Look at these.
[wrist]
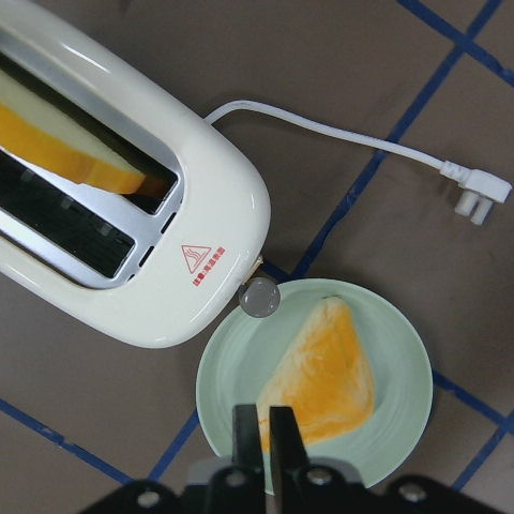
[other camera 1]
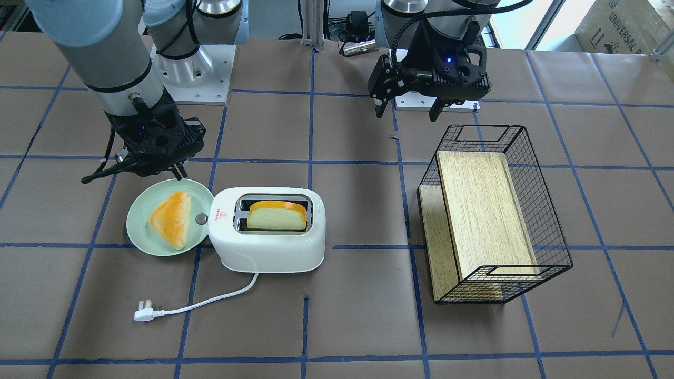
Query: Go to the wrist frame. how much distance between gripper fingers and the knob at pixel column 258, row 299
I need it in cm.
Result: 13.0cm
